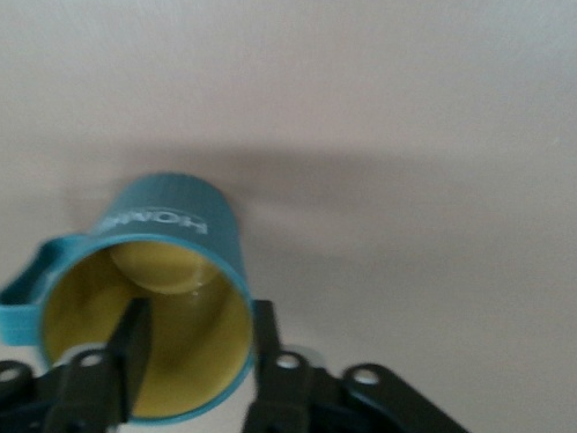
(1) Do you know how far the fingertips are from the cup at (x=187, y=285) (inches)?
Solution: 3.2 inches
